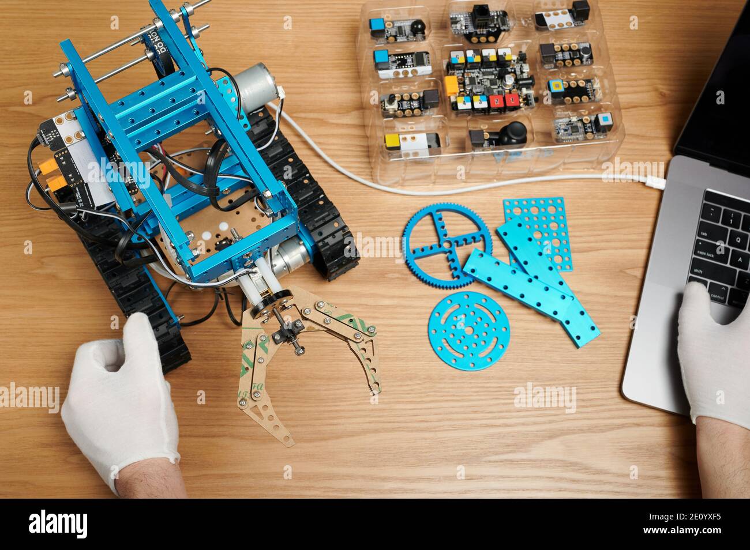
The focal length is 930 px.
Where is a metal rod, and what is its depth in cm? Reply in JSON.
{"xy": [124, 66], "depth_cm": 72.8}
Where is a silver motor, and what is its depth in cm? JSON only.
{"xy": [257, 87], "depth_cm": 77.0}
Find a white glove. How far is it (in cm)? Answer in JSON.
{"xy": [120, 402], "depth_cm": 74.7}
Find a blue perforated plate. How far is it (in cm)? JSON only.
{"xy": [469, 331], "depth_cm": 81.0}
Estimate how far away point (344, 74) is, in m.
0.886
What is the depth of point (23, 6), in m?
0.883
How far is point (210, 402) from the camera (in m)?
0.778
